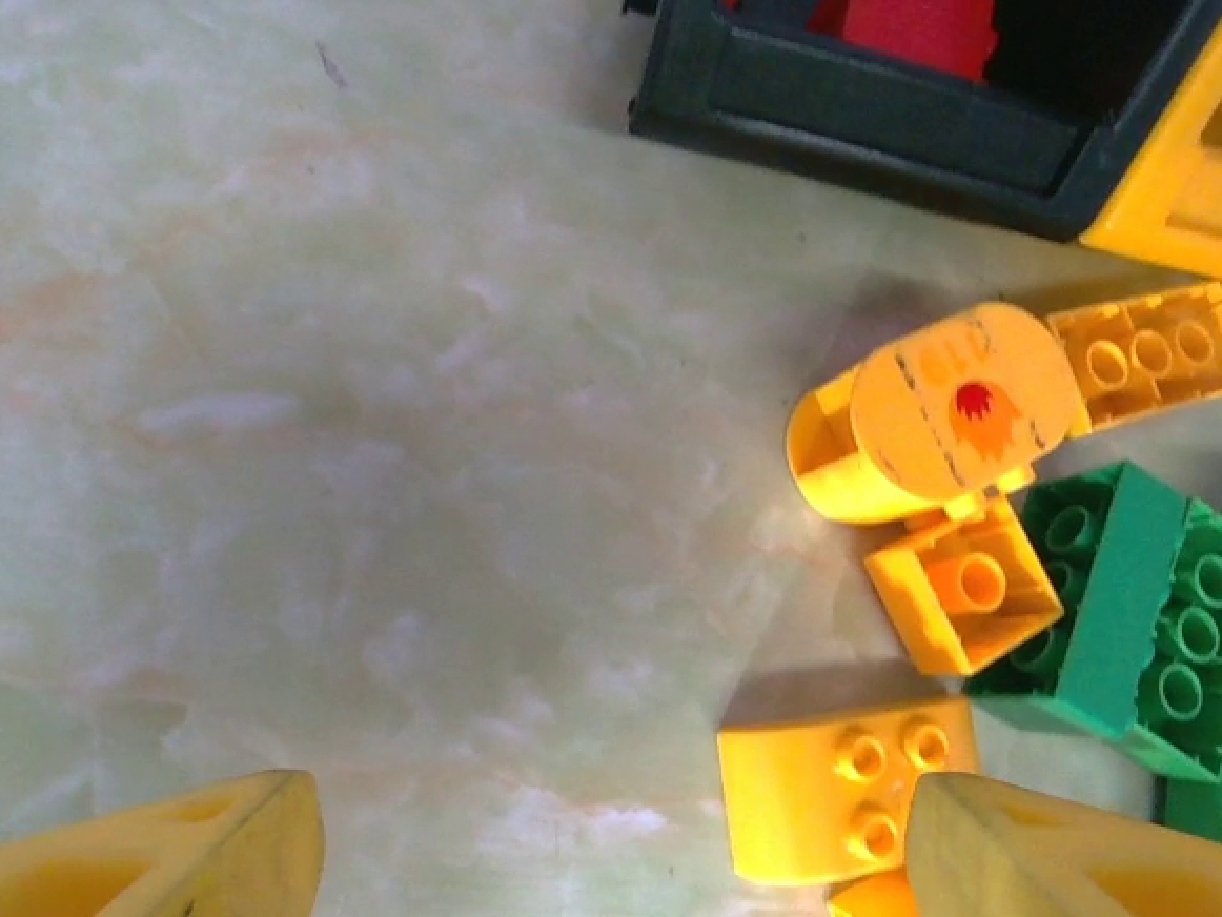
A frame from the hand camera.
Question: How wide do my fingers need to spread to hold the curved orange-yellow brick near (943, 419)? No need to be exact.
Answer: 0.04 m

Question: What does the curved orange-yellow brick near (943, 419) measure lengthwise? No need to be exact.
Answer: 0.07 m

